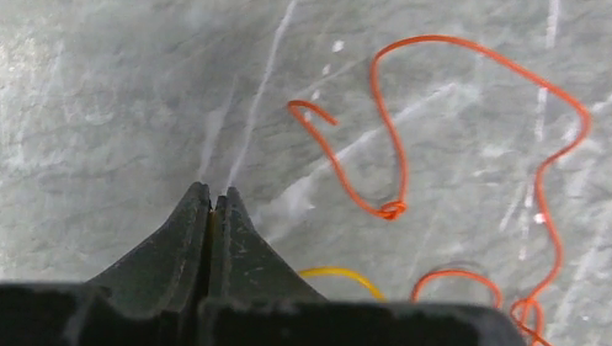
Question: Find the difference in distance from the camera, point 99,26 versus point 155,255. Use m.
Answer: 0.078 meters

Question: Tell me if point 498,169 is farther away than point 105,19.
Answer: Yes

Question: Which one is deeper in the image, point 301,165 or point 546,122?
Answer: Point 546,122

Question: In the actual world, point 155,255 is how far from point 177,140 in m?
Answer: 0.101 meters

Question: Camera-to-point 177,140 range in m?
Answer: 0.188 meters

